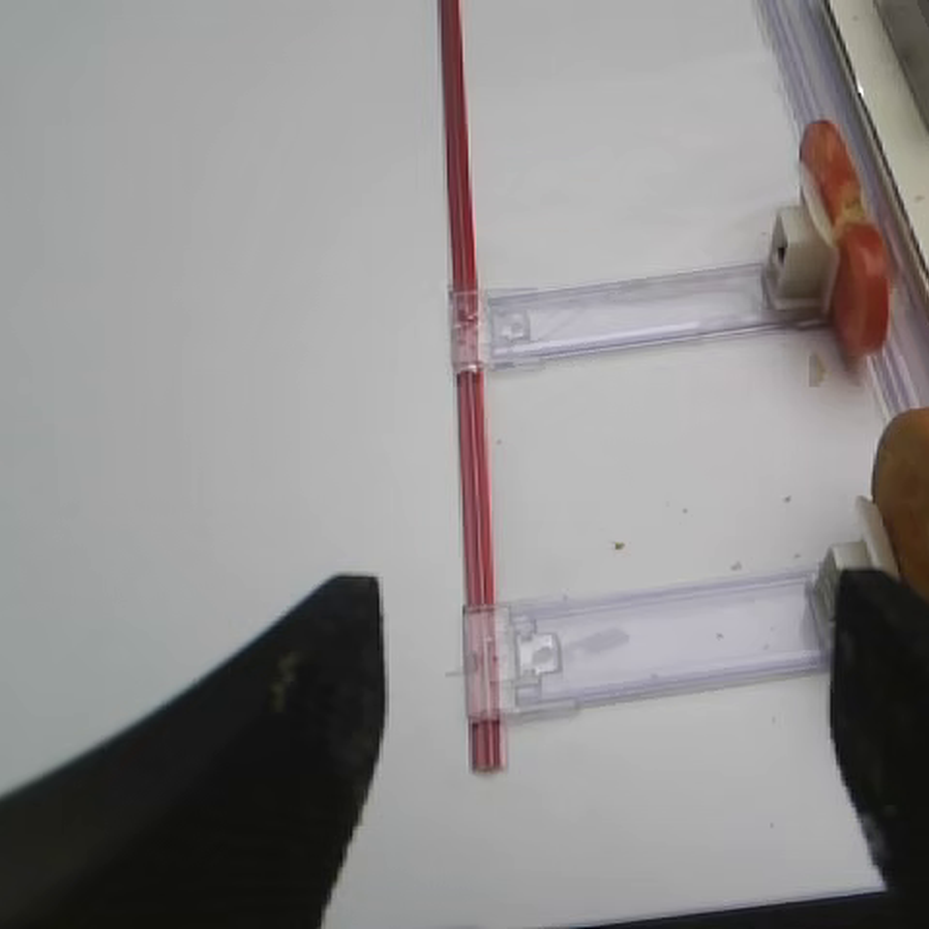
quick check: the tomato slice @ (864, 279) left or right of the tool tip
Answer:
right
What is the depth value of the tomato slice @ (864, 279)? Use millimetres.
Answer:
334
